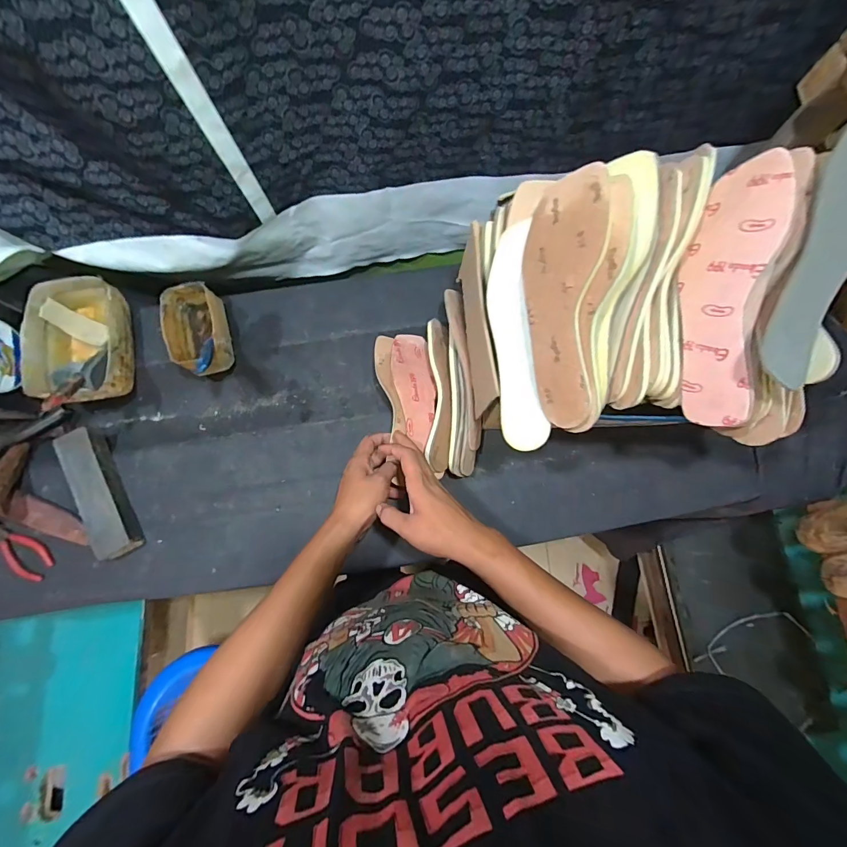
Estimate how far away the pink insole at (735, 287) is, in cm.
37.0
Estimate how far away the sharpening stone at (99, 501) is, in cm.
58.7
